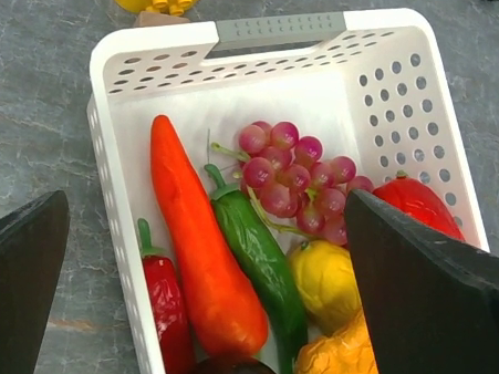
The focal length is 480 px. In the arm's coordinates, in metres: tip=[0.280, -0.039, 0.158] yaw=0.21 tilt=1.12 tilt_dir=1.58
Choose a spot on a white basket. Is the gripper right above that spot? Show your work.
White basket: pixel (355, 86)
Going straight down, the gripper lands at: (117, 219)
Error right in the picture ≈ 0.168 m
Error up in the picture ≈ 0.096 m
Picture right, in the arm's axes = (cos(yaw), sin(yaw)) = (cos(0.21), sin(0.21)) = (0.978, 0.208)
Picture up, in the arm's axes = (-sin(yaw), cos(yaw)) = (-0.208, 0.978)
Move = error right * picture right + error up * picture up = 0.168 * (0.978, 0.208) + 0.096 * (-0.208, 0.978) = (0.144, 0.129) m
New position = tip + move = (0.280, -0.039) + (0.144, 0.129) = (0.424, 0.090) m
Length of the move = sqrt(0.144^2 + 0.129^2) = 0.193 m
Lined up (within 0.02 m)? 0.193 >= 0.02, so no
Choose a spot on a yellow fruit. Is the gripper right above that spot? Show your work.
Yellow fruit: pixel (320, 259)
Going straight down, the gripper lands at: (117, 219)
Error right in the picture ≈ 0.120 m
Error up in the picture ≈ -0.023 m
Picture right, in the arm's axes = (cos(yaw), sin(yaw)) = (cos(0.21), sin(0.21)) = (0.978, 0.208)
Picture up, in the arm's axes = (-sin(yaw), cos(yaw)) = (-0.208, 0.978)
Move = error right * picture right + error up * picture up = 0.120 * (0.978, 0.208) + (-0.023) * (-0.208, 0.978) = (0.122, 0.002) m
New position = tip + move = (0.280, -0.039) + (0.122, 0.002) = (0.402, -0.037) m
Length of the move = sqrt(0.122^2 + 0.002^2) = 0.122 m
Lined up (within 0.02 m)? 0.122 >= 0.02, so no
